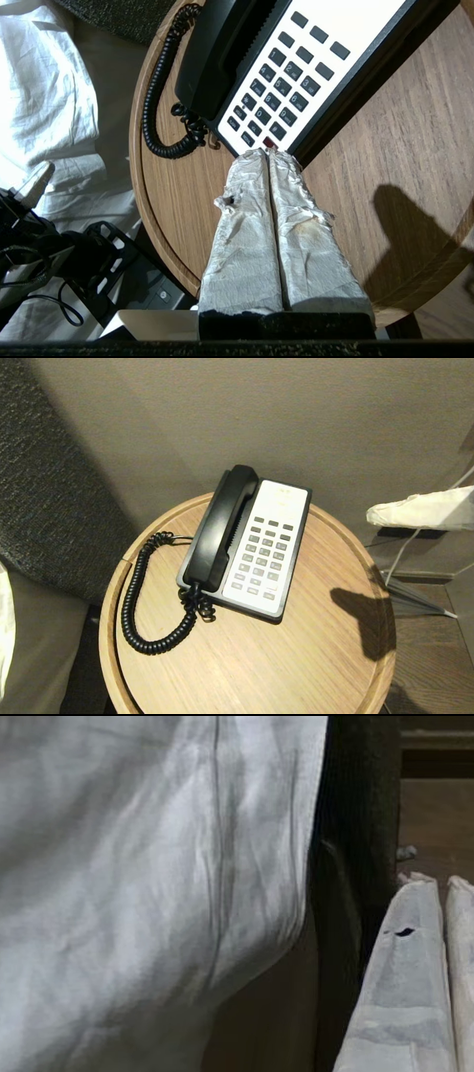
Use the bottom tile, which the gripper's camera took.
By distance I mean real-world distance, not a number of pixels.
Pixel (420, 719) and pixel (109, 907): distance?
70.0 centimeters.

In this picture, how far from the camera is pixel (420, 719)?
80.2 centimeters.

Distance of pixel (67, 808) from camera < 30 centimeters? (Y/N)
Y.

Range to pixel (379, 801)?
52.5 centimeters.

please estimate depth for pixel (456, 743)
80.7 centimeters.

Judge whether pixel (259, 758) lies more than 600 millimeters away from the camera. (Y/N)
N.

